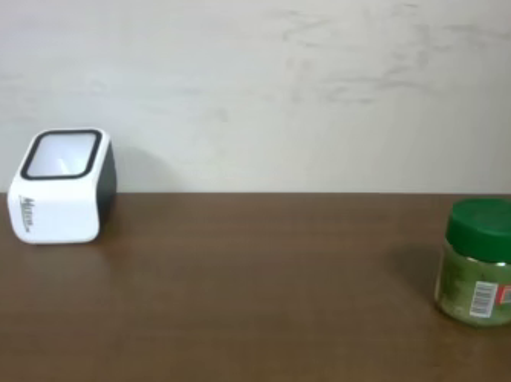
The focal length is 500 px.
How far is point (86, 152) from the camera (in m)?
0.544
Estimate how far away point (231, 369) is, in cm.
35.7
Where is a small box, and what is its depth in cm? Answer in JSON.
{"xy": [65, 182], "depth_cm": 50.1}
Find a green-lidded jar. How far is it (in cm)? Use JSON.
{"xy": [493, 229], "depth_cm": 35.1}
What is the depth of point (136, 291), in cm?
44.6
